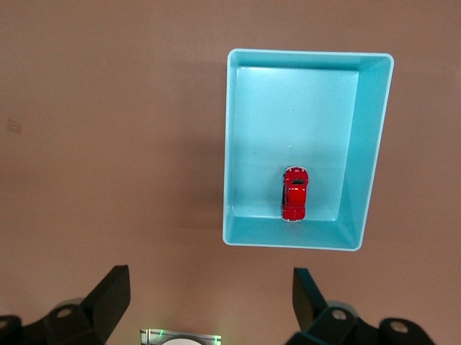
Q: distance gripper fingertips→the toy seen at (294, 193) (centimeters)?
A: The distance separating the toy seen at (294, 193) from the fingertips is 37.6 centimeters.
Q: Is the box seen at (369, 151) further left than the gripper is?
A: no
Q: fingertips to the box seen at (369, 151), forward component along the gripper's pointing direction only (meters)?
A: The remaining forward travel before the fingers are even with the box seen at (369, 151) is 0.292 meters.
